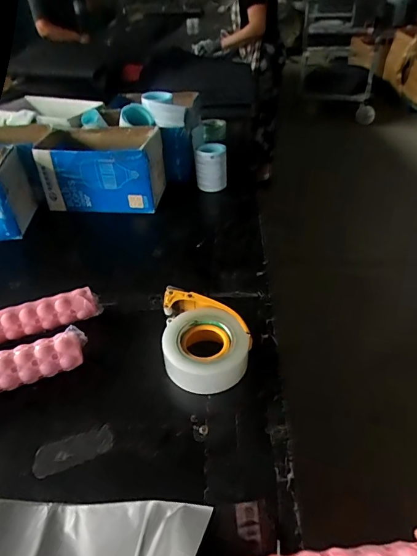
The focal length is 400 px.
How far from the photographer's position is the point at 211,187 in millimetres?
1124

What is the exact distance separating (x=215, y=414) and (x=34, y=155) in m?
0.754

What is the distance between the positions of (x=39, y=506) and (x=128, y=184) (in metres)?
0.715

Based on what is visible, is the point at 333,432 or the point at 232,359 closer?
the point at 232,359

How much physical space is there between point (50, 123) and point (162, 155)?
13.31 inches

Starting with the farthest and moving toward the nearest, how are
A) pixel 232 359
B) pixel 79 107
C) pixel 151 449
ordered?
1. pixel 79 107
2. pixel 232 359
3. pixel 151 449

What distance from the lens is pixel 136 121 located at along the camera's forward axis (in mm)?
1119

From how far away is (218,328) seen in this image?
0.614m

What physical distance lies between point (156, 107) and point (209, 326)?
0.736 meters

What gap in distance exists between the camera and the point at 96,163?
3.117ft

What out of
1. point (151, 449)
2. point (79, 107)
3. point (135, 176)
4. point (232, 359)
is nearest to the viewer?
point (151, 449)

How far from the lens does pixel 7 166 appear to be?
963 millimetres

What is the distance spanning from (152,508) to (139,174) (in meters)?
0.747

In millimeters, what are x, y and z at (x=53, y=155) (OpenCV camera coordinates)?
(-365, -288, 943)

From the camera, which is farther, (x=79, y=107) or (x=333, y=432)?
(x=333, y=432)

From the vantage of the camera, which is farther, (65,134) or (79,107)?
(79,107)

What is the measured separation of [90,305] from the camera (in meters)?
0.676

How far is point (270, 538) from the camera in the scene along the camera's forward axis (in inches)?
16.41

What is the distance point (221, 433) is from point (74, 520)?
193 millimetres

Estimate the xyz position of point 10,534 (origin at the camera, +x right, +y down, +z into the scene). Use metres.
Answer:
(-0.212, 0.274, 0.429)

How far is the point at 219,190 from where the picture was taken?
112.4 cm

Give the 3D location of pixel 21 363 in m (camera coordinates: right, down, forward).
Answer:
(-0.265, 0.121, 0.568)

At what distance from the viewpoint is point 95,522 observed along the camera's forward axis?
1.366ft
